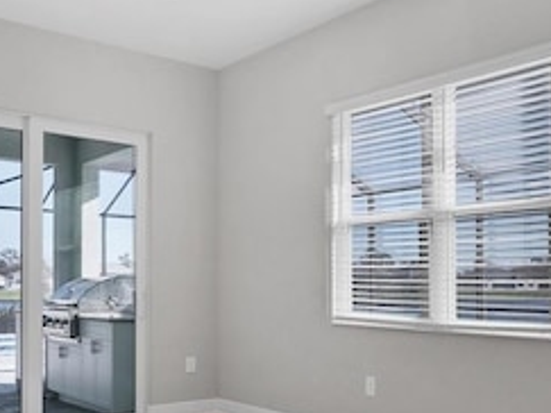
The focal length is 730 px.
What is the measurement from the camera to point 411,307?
4.23 meters

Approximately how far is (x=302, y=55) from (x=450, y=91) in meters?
1.41

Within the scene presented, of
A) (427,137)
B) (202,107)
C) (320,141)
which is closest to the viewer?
(427,137)

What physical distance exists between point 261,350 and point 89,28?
2539 mm

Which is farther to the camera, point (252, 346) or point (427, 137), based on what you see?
point (252, 346)

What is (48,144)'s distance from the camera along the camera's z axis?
17.6 feet

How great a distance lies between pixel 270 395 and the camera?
17.1 feet

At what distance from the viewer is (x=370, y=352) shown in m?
4.43

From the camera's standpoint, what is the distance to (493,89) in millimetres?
3842

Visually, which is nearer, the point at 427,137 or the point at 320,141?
the point at 427,137

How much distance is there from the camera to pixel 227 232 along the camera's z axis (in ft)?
19.1

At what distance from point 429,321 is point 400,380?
429 millimetres

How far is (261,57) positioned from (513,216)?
2608 mm

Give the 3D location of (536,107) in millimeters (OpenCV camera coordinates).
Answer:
(1312, -490, 3604)

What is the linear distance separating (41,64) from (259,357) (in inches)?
99.8

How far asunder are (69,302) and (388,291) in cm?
235

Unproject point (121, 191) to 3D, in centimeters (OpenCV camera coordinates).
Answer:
(-113, -9, 561)

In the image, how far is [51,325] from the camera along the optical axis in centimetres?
523

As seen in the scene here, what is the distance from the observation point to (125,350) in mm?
5464

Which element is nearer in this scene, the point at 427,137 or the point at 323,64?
the point at 427,137

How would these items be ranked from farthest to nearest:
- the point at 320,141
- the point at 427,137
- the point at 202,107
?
the point at 202,107 → the point at 320,141 → the point at 427,137

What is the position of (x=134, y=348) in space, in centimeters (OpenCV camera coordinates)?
(-103, 107, 549)

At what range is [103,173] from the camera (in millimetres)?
5569
